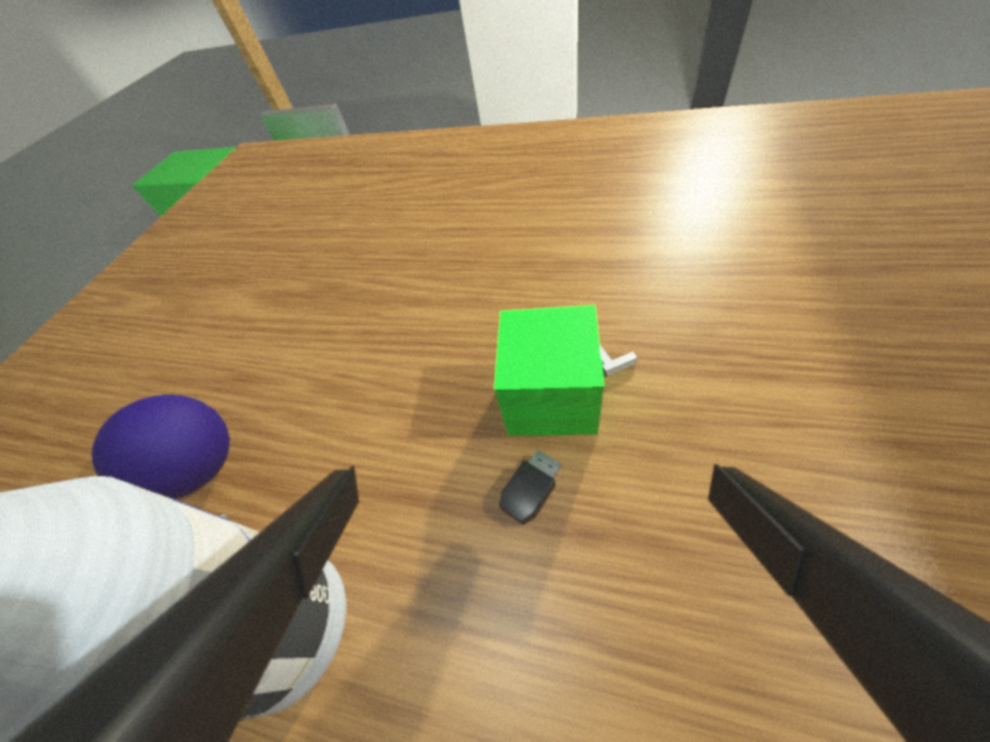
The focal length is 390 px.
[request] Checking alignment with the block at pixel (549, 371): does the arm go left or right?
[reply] Right
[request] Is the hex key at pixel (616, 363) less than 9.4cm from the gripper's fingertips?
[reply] No
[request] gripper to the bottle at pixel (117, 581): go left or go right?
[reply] Left
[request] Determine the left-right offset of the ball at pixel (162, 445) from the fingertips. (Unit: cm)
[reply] 17.2cm to the left
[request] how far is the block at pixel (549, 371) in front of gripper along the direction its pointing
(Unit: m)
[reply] 0.072m
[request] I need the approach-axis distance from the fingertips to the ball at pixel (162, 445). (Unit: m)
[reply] 0.073m
